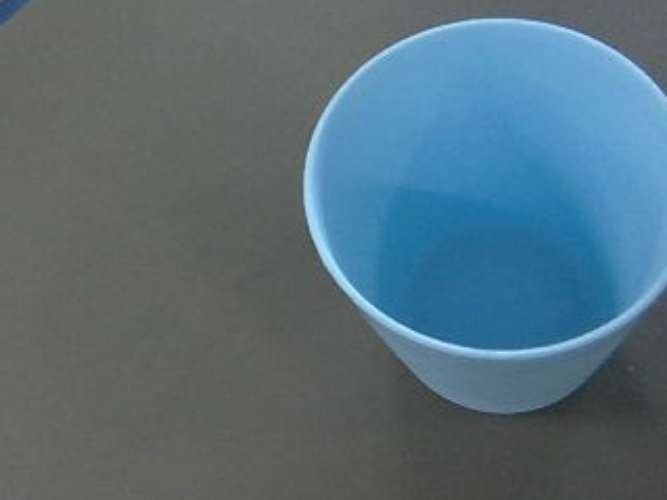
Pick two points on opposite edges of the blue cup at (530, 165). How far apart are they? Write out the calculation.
Actual size: about 7.7 cm
Edges: (370, 325), (632, 64)
Size in the image = sqrt((632 - 370)^2 + (325 - 64)^2) = 370 px
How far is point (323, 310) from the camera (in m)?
0.28
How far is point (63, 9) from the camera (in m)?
0.37
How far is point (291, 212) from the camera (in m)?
0.30
